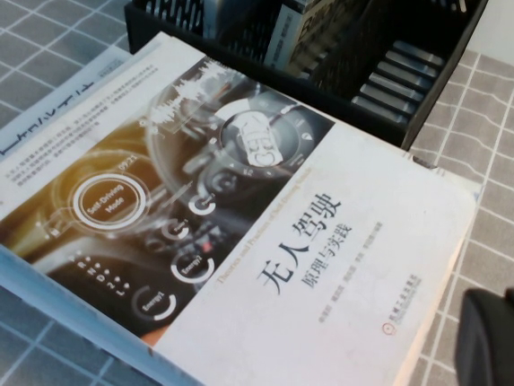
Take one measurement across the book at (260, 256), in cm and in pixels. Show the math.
Physical span ≈ 24.3 cm
Edges: (27, 142), (423, 336)
Span in pixels = √((423 − 27)² + (336 − 142)²) = 441 px
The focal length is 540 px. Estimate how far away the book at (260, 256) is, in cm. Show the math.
Distance = focal length × physical span / span in pixels = 540 × 24.3 / 441 = 29.8 cm
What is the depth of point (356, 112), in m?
0.387
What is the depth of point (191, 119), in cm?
34.5
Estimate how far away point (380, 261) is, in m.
0.298
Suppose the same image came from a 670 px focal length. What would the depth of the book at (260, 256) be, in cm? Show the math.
Distance = focal length × physical span / span in pixels = 670 × 24.3 / 441 = 36.9 cm
